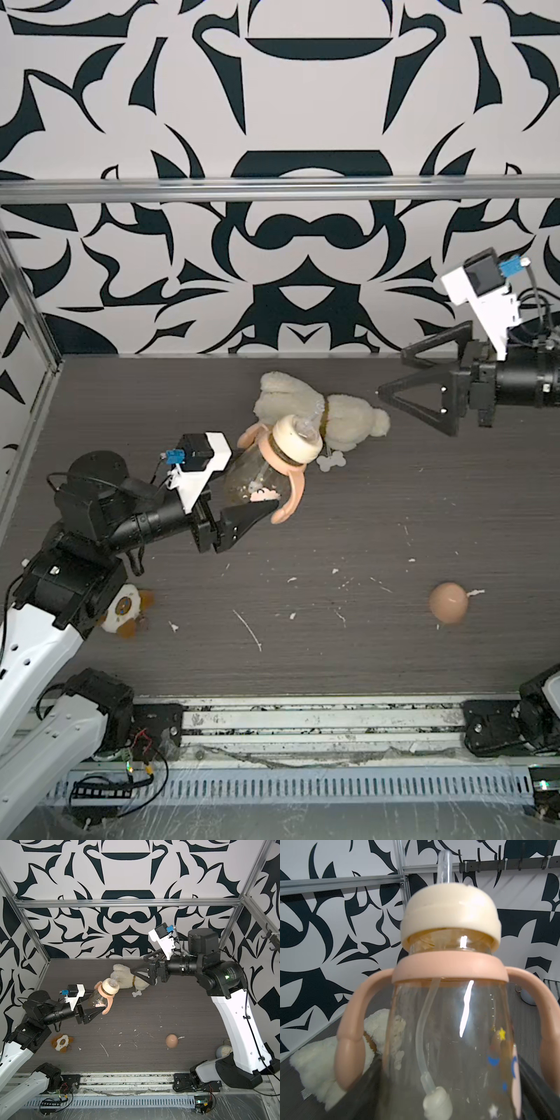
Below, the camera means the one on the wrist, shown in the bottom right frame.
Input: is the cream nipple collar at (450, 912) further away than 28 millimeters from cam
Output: yes
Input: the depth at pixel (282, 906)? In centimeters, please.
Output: about 49 centimeters
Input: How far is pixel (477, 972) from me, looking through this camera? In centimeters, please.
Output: about 6 centimeters
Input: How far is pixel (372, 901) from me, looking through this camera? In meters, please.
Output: about 0.71 meters
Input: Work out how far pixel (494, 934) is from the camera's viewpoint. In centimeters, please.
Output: about 7 centimeters
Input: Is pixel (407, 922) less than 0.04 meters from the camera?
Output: no
